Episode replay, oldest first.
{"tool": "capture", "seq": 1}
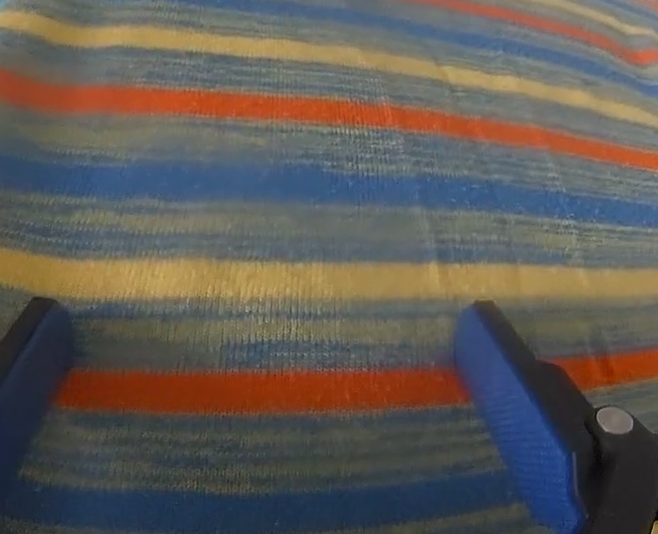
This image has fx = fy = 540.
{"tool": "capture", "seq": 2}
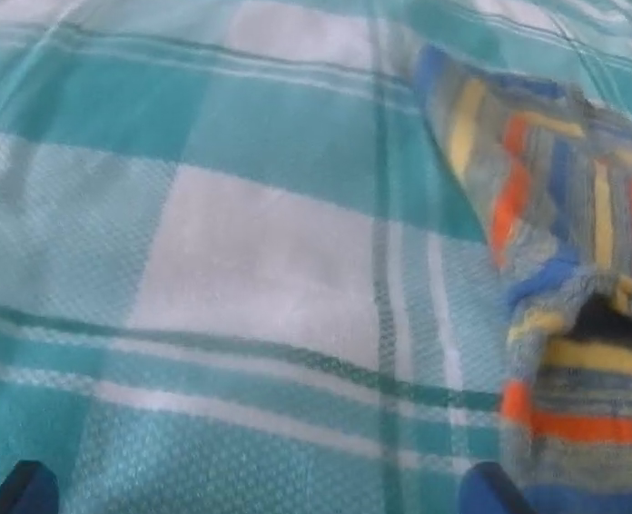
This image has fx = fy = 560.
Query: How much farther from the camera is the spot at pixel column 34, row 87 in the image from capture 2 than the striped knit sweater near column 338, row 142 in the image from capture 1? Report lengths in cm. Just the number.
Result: 6.5
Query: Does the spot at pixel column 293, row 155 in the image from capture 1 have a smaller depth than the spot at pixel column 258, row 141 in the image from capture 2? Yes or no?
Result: yes
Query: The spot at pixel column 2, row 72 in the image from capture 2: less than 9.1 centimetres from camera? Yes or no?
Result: no
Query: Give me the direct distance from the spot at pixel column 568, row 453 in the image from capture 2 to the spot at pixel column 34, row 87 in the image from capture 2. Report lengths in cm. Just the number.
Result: 24.3
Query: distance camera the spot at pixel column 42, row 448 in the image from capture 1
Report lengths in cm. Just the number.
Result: 9.2
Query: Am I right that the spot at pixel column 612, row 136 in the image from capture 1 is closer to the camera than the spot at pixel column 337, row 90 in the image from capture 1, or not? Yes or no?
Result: no
